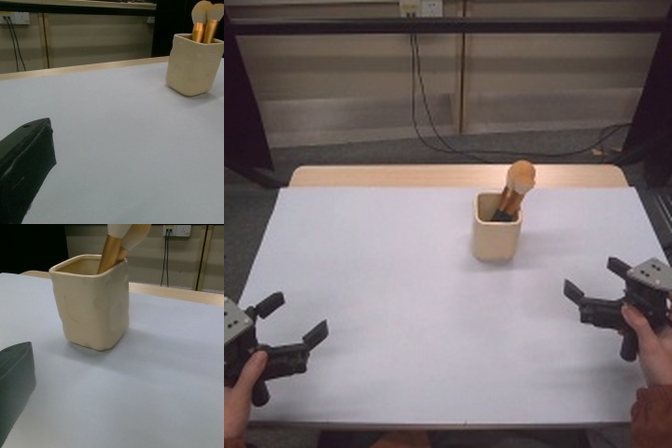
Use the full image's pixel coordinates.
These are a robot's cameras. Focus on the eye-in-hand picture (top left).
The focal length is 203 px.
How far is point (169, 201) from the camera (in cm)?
20.5
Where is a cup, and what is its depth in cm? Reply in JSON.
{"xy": [194, 64], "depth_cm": 37.7}
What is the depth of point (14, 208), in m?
0.064
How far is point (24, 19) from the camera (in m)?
1.269
